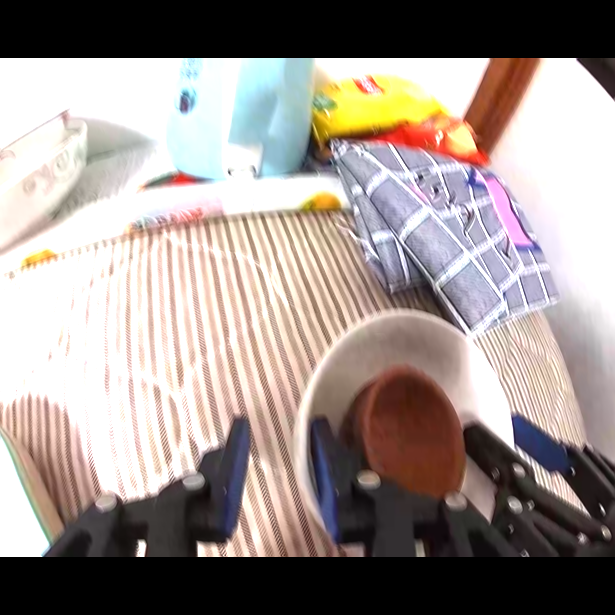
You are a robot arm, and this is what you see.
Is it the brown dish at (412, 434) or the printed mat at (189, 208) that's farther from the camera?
printed mat
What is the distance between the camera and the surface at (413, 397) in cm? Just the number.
12.5
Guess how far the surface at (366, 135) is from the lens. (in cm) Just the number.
29.6
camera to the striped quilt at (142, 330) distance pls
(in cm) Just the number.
16.3
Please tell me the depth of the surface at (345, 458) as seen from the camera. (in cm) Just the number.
8.2
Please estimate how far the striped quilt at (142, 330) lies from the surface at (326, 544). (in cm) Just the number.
17.0
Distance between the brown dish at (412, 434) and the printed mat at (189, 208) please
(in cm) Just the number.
21.0
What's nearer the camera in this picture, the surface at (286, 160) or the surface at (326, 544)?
surface at (326, 544)
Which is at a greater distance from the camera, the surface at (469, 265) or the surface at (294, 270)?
surface at (294, 270)
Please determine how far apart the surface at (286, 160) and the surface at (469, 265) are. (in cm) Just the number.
18.3
